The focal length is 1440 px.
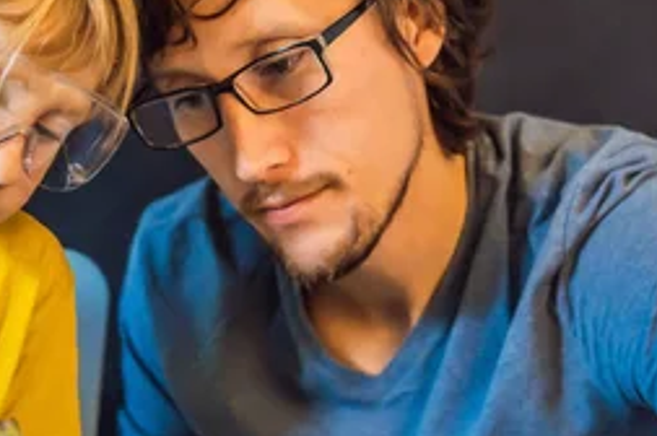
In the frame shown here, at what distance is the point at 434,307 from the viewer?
1.52 meters

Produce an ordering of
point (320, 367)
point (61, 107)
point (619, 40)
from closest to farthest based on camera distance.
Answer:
point (61, 107) < point (320, 367) < point (619, 40)

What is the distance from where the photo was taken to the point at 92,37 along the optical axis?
1347 millimetres

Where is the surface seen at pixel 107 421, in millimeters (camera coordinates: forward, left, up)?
(1912, 296, -275)

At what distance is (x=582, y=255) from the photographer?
1.45 m

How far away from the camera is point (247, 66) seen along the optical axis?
55.4 inches

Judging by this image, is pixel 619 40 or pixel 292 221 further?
pixel 619 40

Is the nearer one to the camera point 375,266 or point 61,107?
point 61,107

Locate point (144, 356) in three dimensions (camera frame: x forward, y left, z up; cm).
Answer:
(163, 21, -16)

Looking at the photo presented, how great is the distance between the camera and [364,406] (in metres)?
1.51

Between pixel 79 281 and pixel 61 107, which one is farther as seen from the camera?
pixel 79 281

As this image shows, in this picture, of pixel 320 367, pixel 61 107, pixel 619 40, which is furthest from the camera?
pixel 619 40

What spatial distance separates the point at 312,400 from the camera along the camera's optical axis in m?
1.54

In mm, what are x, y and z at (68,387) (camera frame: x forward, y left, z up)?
(1568, 287, -188)

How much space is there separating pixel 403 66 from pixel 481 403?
36 cm

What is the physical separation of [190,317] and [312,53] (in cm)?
35

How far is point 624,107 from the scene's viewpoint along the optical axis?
192 centimetres

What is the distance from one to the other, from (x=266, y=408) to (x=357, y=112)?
13.1 inches

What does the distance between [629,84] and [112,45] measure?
81 cm

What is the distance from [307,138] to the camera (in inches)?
56.7

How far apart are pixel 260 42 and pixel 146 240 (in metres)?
0.35

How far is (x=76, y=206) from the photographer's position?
1.86 meters

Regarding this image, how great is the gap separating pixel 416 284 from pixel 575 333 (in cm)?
19
